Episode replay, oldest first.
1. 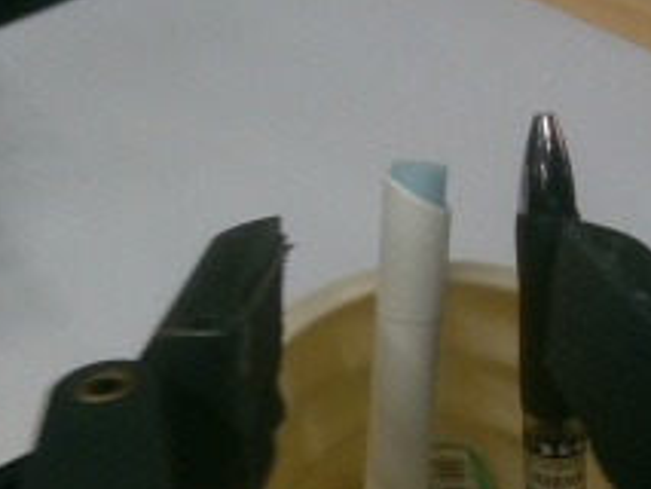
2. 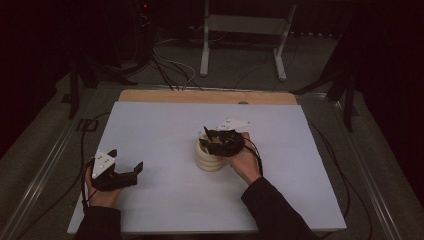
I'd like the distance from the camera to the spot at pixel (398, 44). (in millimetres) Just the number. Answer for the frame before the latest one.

360

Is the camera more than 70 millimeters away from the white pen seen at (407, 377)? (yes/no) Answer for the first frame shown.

yes

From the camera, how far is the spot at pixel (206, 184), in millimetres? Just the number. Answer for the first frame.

301

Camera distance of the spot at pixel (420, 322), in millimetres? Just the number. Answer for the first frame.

120

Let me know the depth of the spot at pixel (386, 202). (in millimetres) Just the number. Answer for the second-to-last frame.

119

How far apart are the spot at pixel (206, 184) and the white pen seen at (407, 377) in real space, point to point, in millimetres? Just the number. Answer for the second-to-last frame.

198

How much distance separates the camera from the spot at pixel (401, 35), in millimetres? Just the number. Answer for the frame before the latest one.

366

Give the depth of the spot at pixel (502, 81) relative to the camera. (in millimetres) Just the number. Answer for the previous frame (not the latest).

330

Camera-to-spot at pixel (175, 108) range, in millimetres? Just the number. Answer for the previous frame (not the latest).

341

